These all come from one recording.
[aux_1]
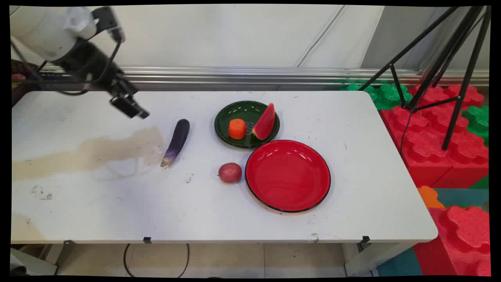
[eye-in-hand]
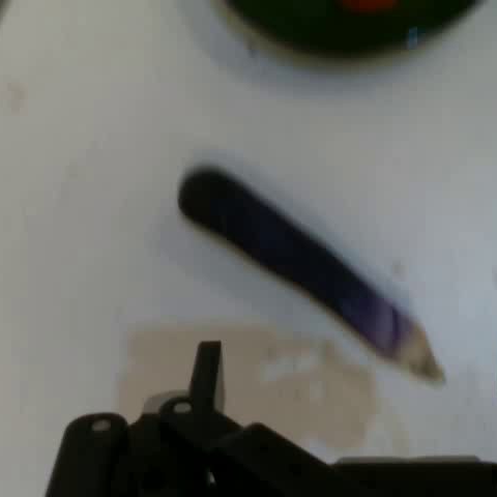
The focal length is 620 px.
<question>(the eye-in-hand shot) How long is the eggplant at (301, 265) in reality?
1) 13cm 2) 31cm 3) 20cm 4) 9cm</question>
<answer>3) 20cm</answer>
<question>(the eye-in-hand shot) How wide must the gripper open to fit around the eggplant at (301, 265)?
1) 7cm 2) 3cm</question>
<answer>2) 3cm</answer>
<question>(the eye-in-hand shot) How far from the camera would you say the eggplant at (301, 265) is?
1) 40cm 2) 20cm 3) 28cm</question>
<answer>1) 40cm</answer>
